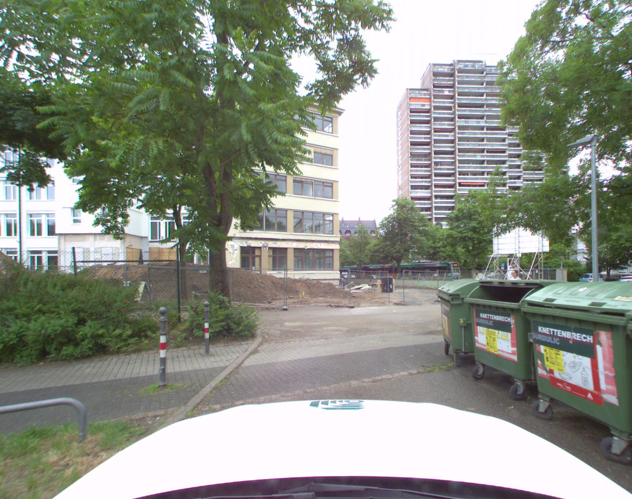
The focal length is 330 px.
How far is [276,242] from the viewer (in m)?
36.4

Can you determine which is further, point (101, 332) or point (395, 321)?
point (395, 321)

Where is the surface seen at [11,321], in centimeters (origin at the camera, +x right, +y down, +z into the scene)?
(-547, 130, 622)

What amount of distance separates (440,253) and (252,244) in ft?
127

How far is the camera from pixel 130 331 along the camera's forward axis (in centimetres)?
720

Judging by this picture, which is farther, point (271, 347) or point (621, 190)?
point (621, 190)

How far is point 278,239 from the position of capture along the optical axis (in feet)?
120

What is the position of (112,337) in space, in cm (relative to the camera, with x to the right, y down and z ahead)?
(-402, 174, 673)

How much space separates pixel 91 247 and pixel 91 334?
118 ft

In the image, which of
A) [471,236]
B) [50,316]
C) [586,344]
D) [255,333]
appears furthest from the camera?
[471,236]

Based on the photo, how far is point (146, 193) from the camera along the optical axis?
6.82 m

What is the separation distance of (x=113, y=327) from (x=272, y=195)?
4.38m

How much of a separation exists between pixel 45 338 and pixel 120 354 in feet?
4.03

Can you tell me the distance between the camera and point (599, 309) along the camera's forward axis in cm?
267

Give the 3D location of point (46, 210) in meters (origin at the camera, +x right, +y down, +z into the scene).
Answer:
(-30.80, -4.31, 40.37)

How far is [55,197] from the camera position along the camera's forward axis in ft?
120

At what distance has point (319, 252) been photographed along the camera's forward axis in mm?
42429

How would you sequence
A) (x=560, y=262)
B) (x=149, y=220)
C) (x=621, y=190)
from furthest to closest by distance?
(x=560, y=262) → (x=149, y=220) → (x=621, y=190)

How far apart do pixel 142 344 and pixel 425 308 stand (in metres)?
13.2

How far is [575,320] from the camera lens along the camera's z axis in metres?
2.87

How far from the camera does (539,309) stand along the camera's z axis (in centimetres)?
327

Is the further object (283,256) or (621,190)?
(283,256)

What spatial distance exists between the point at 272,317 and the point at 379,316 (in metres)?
4.27
